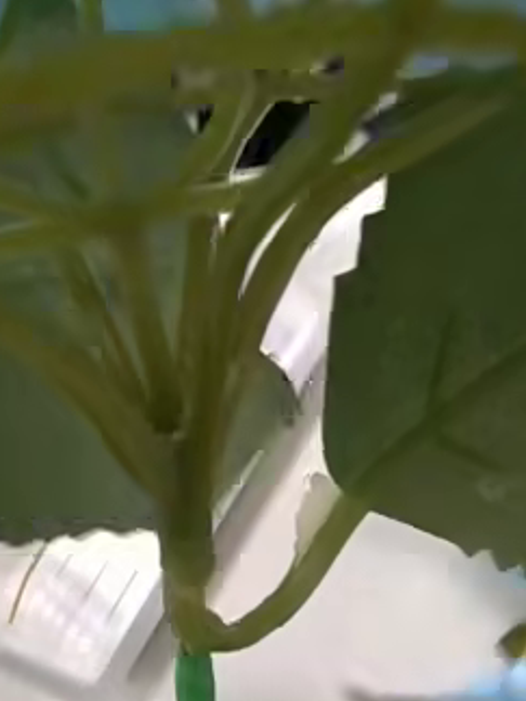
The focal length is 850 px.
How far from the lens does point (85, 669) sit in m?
0.62

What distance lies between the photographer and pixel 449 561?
1.610ft

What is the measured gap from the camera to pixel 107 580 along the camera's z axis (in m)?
0.69

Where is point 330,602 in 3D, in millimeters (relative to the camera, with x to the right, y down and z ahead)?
(43, 160, 530)

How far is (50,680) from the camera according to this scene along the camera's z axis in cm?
64.4

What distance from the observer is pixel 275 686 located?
1.690 feet

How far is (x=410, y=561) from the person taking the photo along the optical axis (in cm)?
50.9

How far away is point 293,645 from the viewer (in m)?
0.53

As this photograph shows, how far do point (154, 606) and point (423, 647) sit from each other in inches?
8.32

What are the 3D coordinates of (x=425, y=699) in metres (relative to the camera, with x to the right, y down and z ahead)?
(0.087, 0.187, 0.445)

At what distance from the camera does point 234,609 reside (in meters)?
0.58

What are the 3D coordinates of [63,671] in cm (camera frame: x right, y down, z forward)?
(-15.3, 24.7, 62.3)

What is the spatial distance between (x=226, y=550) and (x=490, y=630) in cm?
23.1

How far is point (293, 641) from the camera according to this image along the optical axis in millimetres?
528
